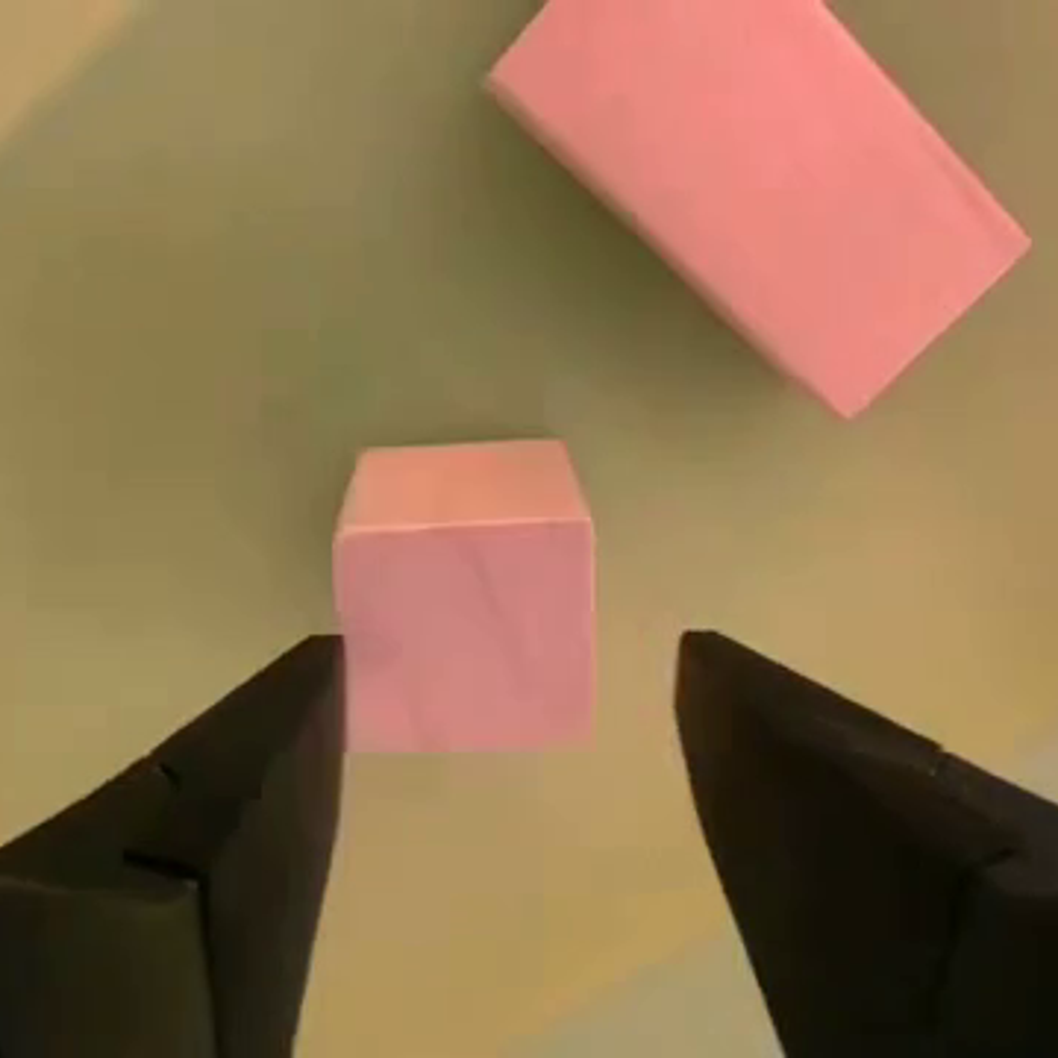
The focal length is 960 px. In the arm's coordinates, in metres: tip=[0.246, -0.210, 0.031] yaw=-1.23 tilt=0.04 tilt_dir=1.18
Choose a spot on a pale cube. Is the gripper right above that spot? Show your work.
Pale cube: at (465, 589)
Where the gripper would land: (533, 683)
Offset right in the image ≈ -0.008 m
Offset up in the image ≈ 0.012 m
Image right, in the arm's axes = (cos(yaw), sin(yaw)) = (cos(-1.23), sin(-1.23)) = (0.334, -0.942)
Image up, in the arm's axes = (-sin(yaw), cos(yaw)) = (0.942, 0.334)
Move = offset right × image right + offset up × image up = -0.008 × (0.334, -0.942) + 0.012 × (0.942, 0.334) = (0.009, 0.012) m
Goal = tip + move = (0.246, -0.210) + (0.009, 0.012) = (0.255, -0.198) m
Length of the move = √(0.009² + 0.012²) = 0.015 m
Lined up (within 0.02 m)? 0.015 < 0.02, so yes
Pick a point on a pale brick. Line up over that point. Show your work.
Pale brick: at (759, 192)
Where the gripper would land: (533, 683)
Offset right in the image ≈ 0.025 m
Offset up in the image ≈ 0.054 m
Image right, in the arm's axes = (cos(yaw), sin(yaw)) = (cos(-1.23), sin(-1.23)) = (0.334, -0.942)
Image up, in the arm's axes = (-sin(yaw), cos(yaw)) = (0.942, 0.334)
Move = offset right × image right + offset up × image up = 0.025 × (0.334, -0.942) + 0.054 × (0.942, 0.334) = (0.059, -0.006) m
Goal = tip + move = (0.246, -0.210) + (0.059, -0.006) = (0.305, -0.216) m
Length of the move = √(0.059² + (-0.006)²) = 0.059 m
Already lined up (within 0.02 m)? 0.059 ≥ 0.02, so no
